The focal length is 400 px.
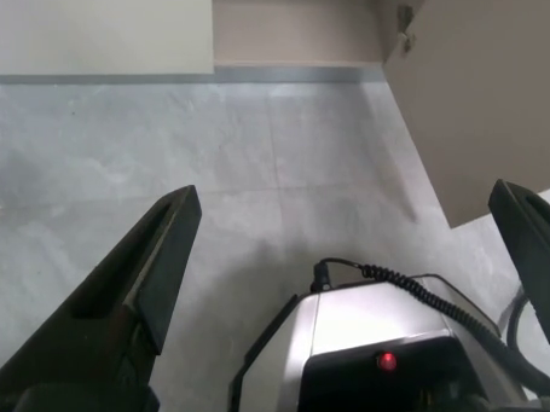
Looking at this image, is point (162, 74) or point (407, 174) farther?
point (407, 174)

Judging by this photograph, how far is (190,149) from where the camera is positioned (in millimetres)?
895

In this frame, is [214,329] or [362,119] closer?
[214,329]

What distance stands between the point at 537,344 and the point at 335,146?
67.0 centimetres

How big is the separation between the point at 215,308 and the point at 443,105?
592mm

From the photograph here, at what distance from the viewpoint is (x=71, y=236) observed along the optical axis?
0.81 metres

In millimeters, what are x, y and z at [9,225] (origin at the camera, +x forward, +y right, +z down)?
(797, -500, 37)

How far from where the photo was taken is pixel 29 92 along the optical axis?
2.877 feet

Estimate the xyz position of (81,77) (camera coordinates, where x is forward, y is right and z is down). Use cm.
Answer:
(87.3, -40.2, -26.8)

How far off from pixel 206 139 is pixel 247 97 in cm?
14.4

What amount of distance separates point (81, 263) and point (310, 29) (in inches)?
26.36

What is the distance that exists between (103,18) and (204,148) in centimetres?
31.5

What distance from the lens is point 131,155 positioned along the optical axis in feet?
2.87

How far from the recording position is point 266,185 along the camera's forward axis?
894 mm

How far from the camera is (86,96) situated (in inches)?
35.12

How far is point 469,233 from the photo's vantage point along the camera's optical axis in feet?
3.03

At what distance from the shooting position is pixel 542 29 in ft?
1.61

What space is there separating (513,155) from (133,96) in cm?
76.9

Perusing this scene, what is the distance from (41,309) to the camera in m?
0.76

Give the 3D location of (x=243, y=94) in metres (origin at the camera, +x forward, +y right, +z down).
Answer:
(0.946, -0.073, -0.261)
